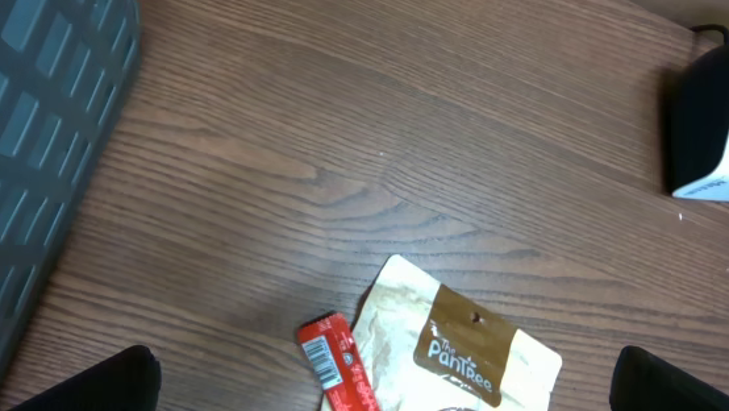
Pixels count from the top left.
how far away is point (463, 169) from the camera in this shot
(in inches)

13.1 inches

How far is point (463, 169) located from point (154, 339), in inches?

9.8 inches

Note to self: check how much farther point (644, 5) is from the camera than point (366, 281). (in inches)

3.3 inches

